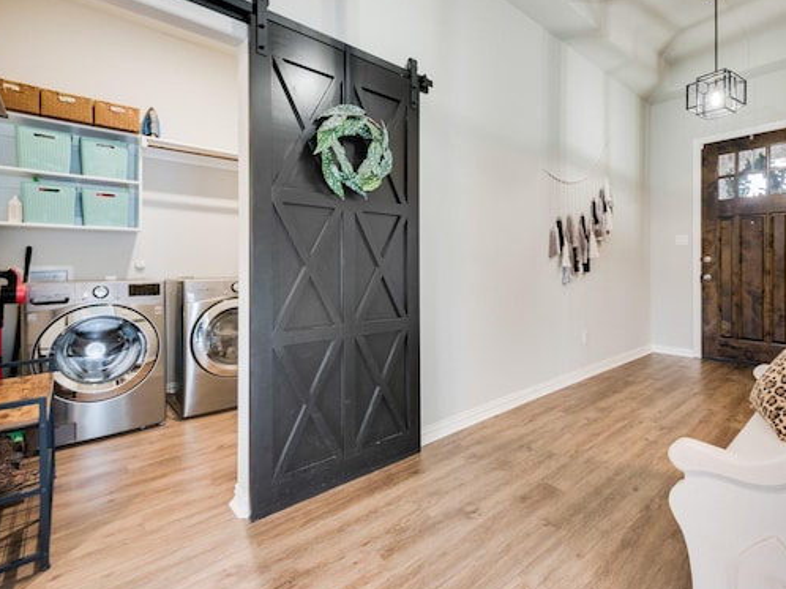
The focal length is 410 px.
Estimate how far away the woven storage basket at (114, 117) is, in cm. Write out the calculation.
Endpoints: (93, 112), (140, 121)
Physical size ≈ 34.6 cm
Apparent size = sqrt((140 - 93)^2 + (121 - 112)^2) = 48 px
Distance from the camera = focal length * physical size / apparent size = 410 * 34.6 / 48 = 295.5 cm
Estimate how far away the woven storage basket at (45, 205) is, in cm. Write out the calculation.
Endpoints: (22, 203), (77, 203)
Physical size ≈ 37.4 cm
Apparent size = 77 - 22 = 55 px
Distance from the camera = focal length * physical size / apparent size = 410 * 37.4 / 55 = 278.8 cm
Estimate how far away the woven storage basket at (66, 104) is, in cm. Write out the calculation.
Endpoints: (40, 101), (93, 112)
Physical size ≈ 36.5 cm
Apparent size = sqrt((93 - 40)^2 + (112 - 101)^2) = 54 px
Distance from the camera = focal length * physical size / apparent size = 410 * 36.5 / 54 = 277.1 cm
